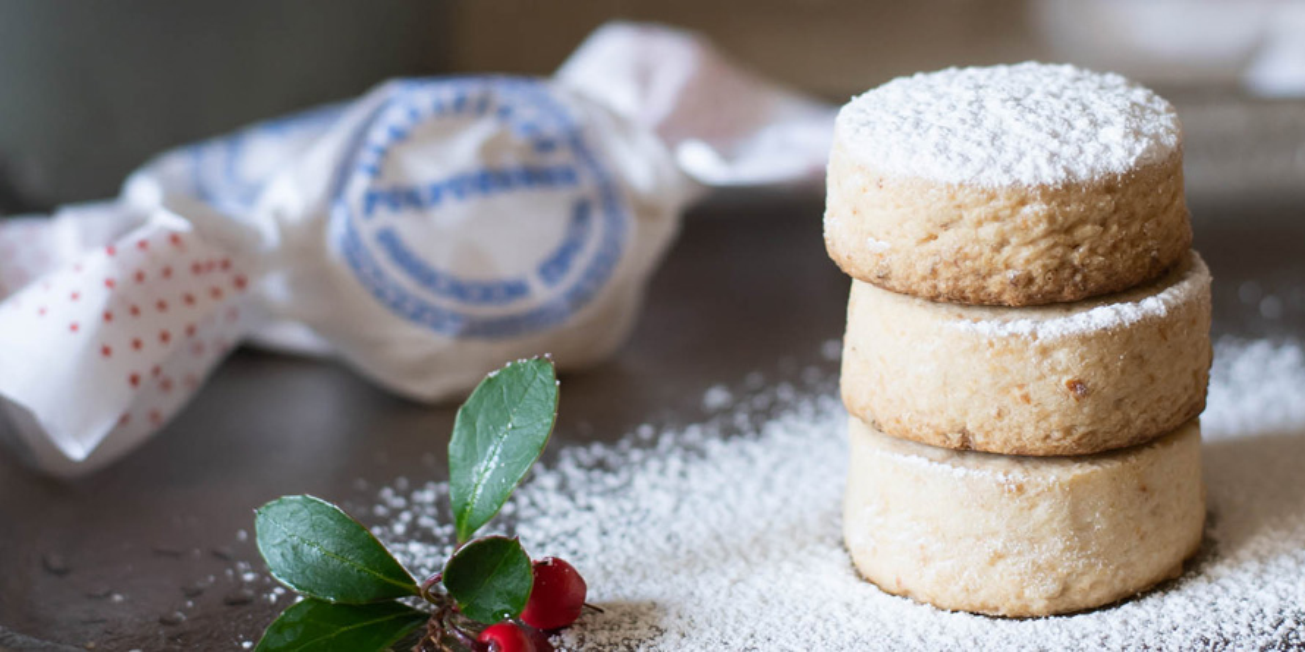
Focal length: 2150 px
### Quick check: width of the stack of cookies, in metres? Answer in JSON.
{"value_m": 0.045}

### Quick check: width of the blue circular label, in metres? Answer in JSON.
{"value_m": 0.043}

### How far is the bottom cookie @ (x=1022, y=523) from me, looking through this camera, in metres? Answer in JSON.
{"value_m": 0.267}

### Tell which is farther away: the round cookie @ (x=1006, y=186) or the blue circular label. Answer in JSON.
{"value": "blue circular label"}

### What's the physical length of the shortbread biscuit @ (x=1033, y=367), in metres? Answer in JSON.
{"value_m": 0.045}

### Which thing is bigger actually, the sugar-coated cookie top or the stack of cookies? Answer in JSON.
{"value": "stack of cookies"}

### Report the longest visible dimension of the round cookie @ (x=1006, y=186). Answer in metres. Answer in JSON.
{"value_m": 0.043}

